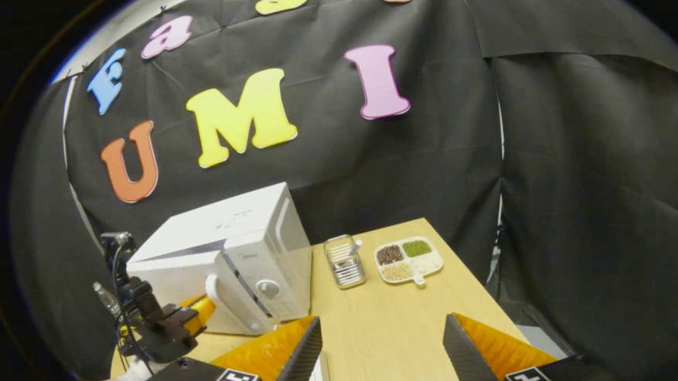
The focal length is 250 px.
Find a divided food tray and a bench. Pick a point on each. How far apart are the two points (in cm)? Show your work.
Divided food tray: pixel (408, 259), depth: about 60.7 cm
Bench: pixel (387, 341), depth: about 40.6 cm
Gap across the image: about 15.6 cm
Depth gap = 60.7 - 40.6 = 20.1 cm
Straight-line distance = sqrt(gap across the image^2 + depth gap^2) = sqrt(15.6^2 + 20.1^2) = 25.4 cm
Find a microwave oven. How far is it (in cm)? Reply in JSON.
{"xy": [232, 256], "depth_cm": 36.2}
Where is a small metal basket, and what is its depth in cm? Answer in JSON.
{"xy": [344, 260], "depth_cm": 56.2}
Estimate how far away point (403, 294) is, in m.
0.51
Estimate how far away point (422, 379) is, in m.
0.32
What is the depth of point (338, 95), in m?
0.68
